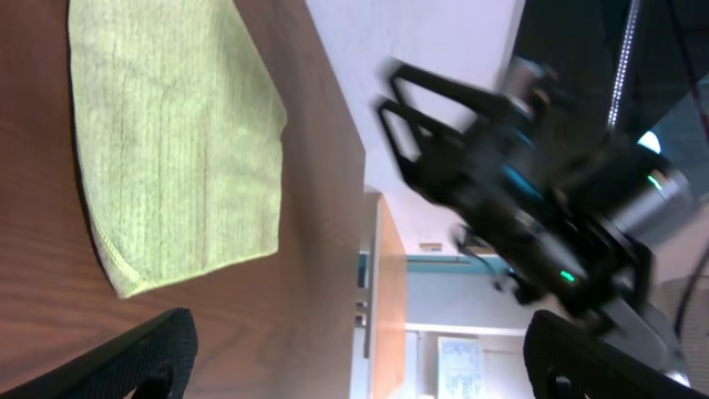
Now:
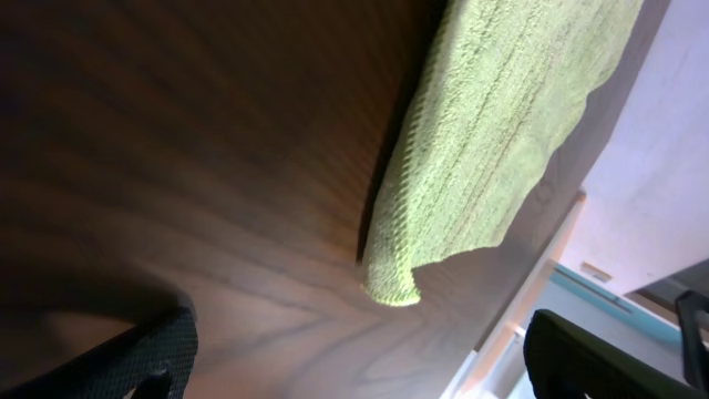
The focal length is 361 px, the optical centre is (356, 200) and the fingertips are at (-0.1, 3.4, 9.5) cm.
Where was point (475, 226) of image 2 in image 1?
[229, 242]
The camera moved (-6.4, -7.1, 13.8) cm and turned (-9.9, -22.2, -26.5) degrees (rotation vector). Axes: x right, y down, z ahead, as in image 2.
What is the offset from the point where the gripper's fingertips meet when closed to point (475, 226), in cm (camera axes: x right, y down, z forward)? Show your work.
Match in image 1: (229, 242)
Lens distortion: small
Without the rotation = (229, 242) rotated by (9.9, 22.2, 26.5) degrees = (378, 154)
Disparity in x = 378 - 475 = -97 px
Pixels from centre = 378 - 356 = 22 px
Depth = (focal length * move right - pixels from centre * move ahead) / disparity = (361 * (-6.4) - 22 * 13.8) / (-97) = (-2310.4 - 303.6) / (-97) = -2614 / (-97) = 26.9 cm
Right of the camera = (x - centre x) * depth / focal length = (475 - 356) * 26.9 / 361 = 8.9 cm
Down from the camera = (y - centre y) * depth / focal length = (226 - 200) * 26.9 / 361 = 1.9 cm
From the fingertips = (right, down, depth) - fingertips = (8.9, 1.9, 26.9) - (-0.1, 3.4, 9.5) = (9.0, -1.5, 17.4) cm
Between the fingers? no
